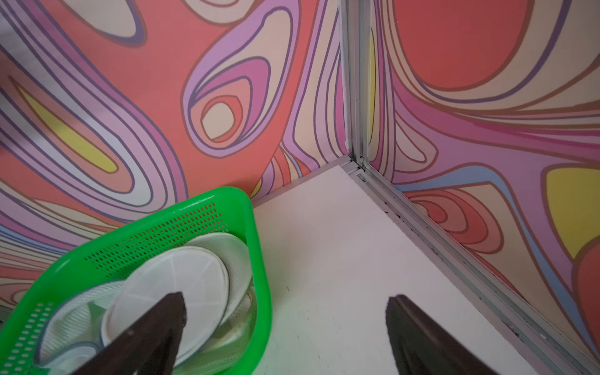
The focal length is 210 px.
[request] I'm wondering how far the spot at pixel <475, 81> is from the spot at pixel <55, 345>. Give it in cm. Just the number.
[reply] 61.1
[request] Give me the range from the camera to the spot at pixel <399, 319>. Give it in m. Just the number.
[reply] 0.086
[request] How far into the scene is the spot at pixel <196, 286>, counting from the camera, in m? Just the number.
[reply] 0.323
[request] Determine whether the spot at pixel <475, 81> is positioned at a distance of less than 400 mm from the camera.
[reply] Yes.
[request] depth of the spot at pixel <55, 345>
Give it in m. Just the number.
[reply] 0.292
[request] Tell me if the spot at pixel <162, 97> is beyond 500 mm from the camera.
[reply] No.
